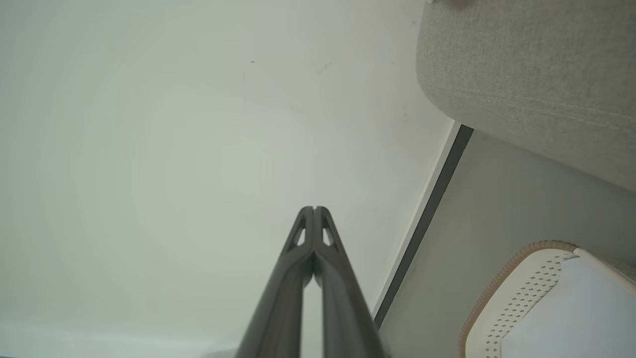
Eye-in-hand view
<question>In terms of distance to the camera, which is greater: the seat at x=536, y=74 or the basket at x=521, y=298?</question>
<answer>The basket</answer>
<question>In terms of distance to the camera, which is greater: the point at x=358, y=101 or the point at x=534, y=27?</question>
<answer>The point at x=358, y=101</answer>
<question>In terms of distance to the camera, which is greater: the point at x=52, y=241 or the point at x=399, y=74?</question>
<answer>The point at x=52, y=241</answer>
<question>Please report the distance between the lens and the point at x=303, y=170.</question>
<answer>66.6 centimetres</answer>
<question>Camera-to-point at x=216, y=165 range?</question>
<answer>64.2 centimetres</answer>
<question>How far does the camera sit from the point at x=203, y=125?</question>
<answer>59.4 centimetres</answer>
<question>How far does the seat at x=536, y=74 sit from the basket at x=521, y=298?</question>
<answer>37.2 centimetres</answer>
